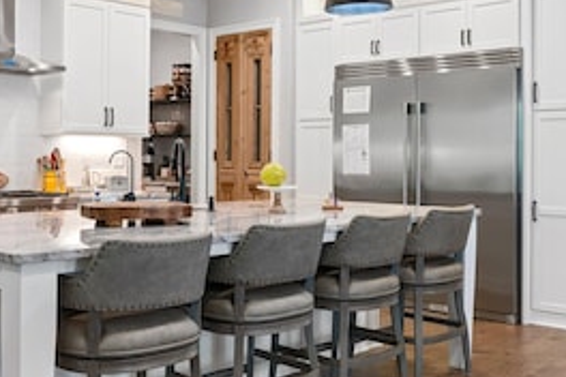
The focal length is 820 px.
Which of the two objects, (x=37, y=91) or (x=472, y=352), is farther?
(x=37, y=91)

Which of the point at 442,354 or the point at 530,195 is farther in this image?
the point at 530,195

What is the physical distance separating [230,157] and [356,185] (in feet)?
5.44

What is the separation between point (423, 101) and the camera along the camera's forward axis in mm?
6167

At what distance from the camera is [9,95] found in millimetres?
5986

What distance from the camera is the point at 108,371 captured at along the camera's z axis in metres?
2.62

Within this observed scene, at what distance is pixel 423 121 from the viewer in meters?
6.16

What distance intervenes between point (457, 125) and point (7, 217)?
3.44 meters

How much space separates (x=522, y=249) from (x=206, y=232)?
3456 mm

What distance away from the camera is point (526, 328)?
566 centimetres

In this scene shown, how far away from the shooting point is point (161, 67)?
32.6ft

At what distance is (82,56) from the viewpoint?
19.8 ft

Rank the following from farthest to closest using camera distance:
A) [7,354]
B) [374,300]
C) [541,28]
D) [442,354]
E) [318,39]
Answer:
[318,39] > [541,28] > [442,354] > [374,300] > [7,354]

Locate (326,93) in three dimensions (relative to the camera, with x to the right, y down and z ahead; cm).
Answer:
(37, -81, 691)

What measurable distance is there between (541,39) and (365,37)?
1.44m

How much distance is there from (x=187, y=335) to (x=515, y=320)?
361cm

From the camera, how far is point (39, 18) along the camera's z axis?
609cm

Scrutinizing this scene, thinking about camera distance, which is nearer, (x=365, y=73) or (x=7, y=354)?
(x=7, y=354)

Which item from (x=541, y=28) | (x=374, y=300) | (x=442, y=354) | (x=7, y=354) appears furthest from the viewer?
(x=541, y=28)

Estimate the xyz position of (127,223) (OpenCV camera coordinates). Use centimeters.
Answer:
(-62, 14, 326)

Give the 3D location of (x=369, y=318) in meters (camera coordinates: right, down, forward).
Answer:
(0.55, 0.82, 5.25)

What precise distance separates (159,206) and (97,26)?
11.1ft

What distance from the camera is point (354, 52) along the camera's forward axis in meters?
6.64
